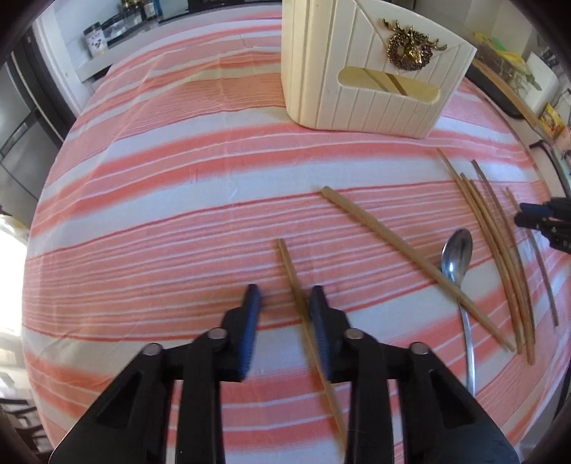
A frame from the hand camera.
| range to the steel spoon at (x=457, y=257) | 12 cm |
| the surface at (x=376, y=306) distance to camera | 12 cm |
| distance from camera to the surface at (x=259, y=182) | 15 cm |
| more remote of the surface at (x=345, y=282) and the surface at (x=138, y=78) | the surface at (x=138, y=78) |
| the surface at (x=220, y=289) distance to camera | 12 cm |
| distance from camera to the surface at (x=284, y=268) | 13 cm |
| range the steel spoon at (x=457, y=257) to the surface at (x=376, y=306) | 7 cm |
